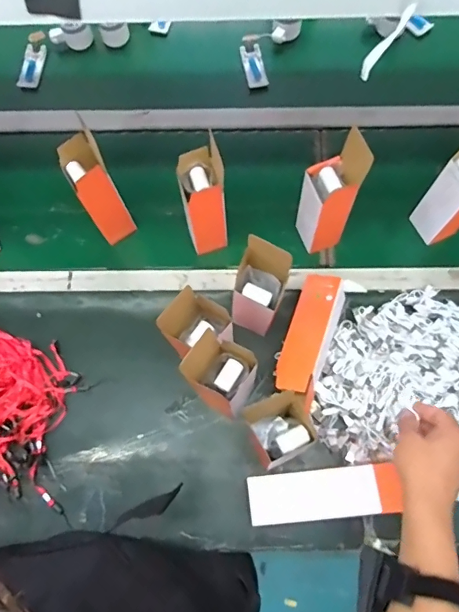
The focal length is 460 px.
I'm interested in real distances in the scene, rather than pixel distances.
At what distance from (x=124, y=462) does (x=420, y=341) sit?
1.656 ft

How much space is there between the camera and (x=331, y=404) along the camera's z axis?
0.720m

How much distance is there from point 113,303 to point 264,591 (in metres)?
1.043

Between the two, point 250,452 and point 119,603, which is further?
point 250,452

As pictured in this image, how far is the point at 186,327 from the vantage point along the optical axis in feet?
2.118

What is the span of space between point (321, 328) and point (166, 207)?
15.41 inches

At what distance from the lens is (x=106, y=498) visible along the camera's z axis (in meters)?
0.710

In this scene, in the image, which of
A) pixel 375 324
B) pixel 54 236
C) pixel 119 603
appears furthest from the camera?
pixel 54 236

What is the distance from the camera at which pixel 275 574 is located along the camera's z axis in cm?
134.3

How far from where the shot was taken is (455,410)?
0.679 m

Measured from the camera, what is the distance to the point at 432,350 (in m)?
0.719

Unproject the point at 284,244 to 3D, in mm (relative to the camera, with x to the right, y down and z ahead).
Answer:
(101, -113, 839)

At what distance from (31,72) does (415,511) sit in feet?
3.501

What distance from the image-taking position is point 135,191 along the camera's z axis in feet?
2.953

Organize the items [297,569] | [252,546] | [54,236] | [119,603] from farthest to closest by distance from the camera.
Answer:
[297,569] > [54,236] > [252,546] > [119,603]

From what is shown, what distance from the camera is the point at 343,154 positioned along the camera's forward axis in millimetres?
669

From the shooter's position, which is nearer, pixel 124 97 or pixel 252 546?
pixel 252 546

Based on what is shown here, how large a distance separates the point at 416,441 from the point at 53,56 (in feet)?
3.420

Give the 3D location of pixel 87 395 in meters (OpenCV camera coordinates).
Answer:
(-0.235, 0.148, 0.758)

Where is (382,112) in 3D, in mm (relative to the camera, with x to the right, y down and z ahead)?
(303, -383, 906)

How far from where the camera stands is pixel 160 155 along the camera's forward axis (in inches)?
35.55

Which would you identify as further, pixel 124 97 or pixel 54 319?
pixel 124 97

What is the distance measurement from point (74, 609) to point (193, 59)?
3.370ft
